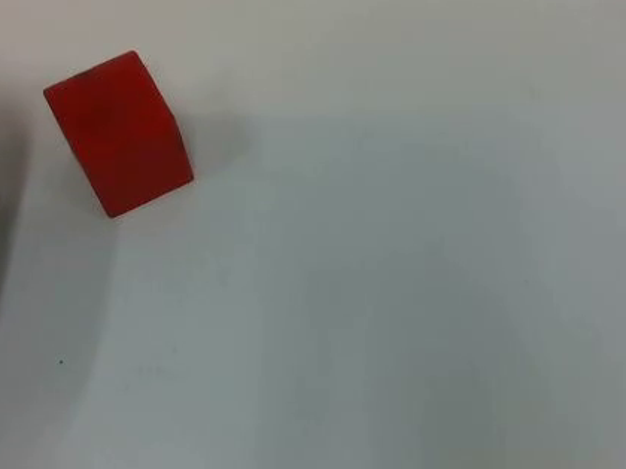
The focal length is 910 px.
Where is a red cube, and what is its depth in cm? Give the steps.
Position in the image: (119, 133)
Endpoints: (91, 68), (153, 198)
Size in pixels = sqrt((153 - 91)^2 + (198 - 68)^2) = 144 px
Real size: about 6.7 cm
Depth = focal length * real size / size in pixels = 910 * 6.7 / 144 = 42.3 cm
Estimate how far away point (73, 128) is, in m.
0.42
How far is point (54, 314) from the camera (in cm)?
44.2
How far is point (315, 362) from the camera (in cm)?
42.9
